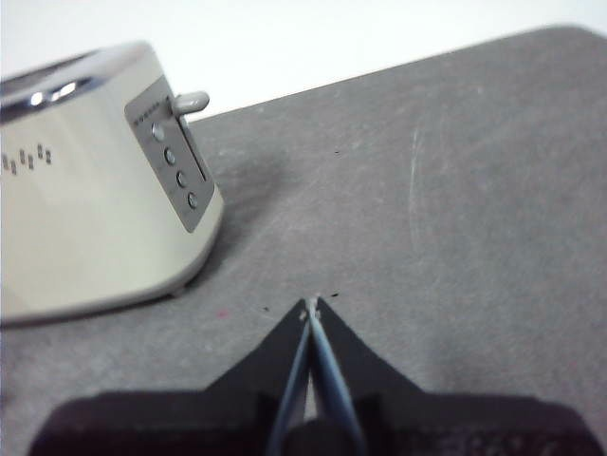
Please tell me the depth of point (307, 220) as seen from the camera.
40.4 cm.
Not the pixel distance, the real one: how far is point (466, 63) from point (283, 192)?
37.0 cm.
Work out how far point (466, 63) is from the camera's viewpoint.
63.4 cm.
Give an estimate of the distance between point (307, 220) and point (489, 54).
43.4 cm.
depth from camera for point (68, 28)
71.4 cm.
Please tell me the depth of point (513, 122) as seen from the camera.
44.6 cm.
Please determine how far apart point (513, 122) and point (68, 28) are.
70.5 cm.
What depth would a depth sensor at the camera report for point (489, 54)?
63.7 cm.
